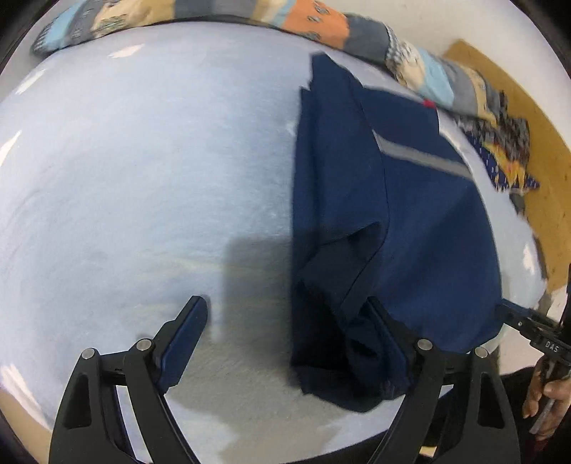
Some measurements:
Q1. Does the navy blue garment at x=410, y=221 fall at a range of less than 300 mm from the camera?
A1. yes

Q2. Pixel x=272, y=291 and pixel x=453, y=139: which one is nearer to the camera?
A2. Pixel x=272, y=291, by the look of it.

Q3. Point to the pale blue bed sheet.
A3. x=142, y=160

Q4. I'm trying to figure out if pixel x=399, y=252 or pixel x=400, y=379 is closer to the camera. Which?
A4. Pixel x=400, y=379 is in front.

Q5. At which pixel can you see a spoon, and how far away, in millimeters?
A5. I can't answer that: there isn't a spoon in the photo.

